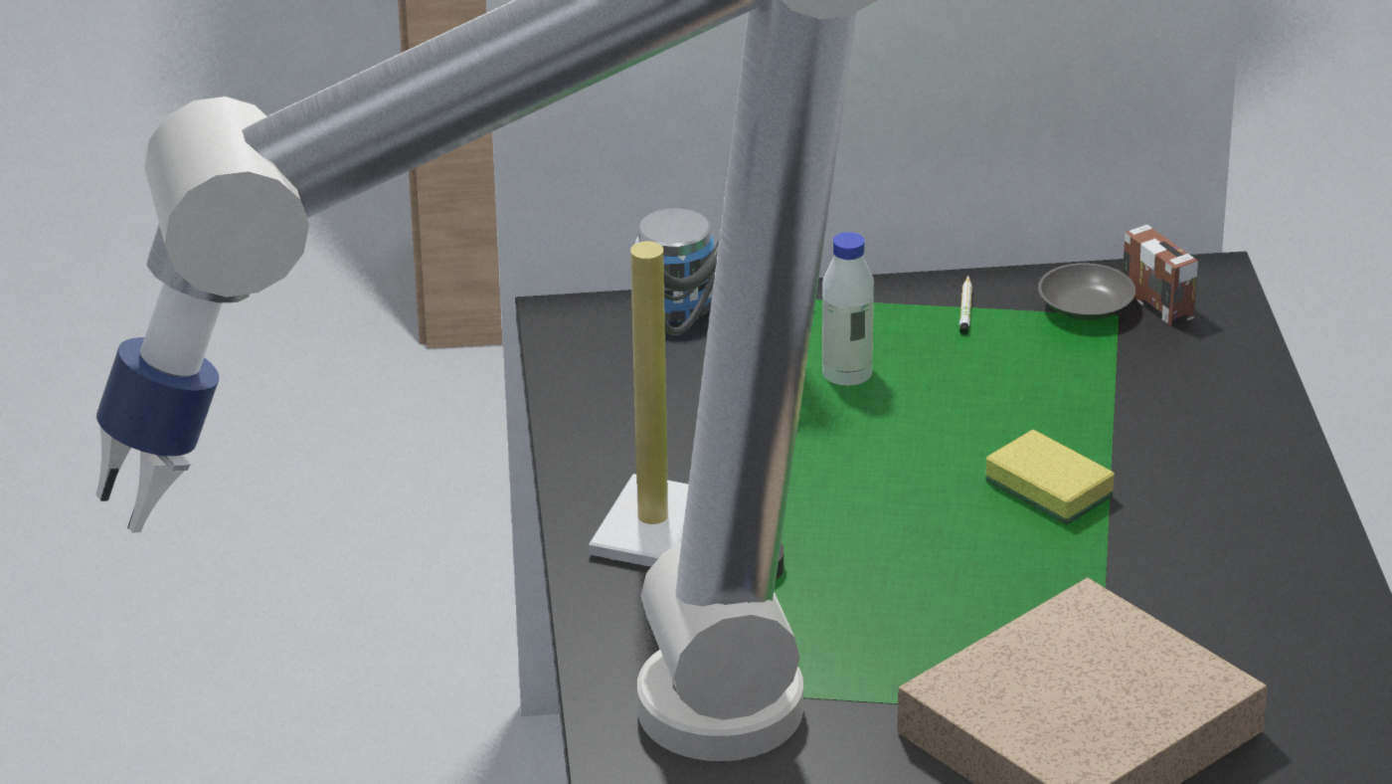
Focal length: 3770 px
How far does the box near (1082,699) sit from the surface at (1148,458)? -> 44 cm
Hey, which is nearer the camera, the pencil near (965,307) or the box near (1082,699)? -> the box
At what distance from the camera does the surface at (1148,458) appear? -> 355 cm
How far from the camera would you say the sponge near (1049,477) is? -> 348 cm
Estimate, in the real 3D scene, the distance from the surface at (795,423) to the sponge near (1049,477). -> 48 cm
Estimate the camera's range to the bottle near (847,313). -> 362 cm
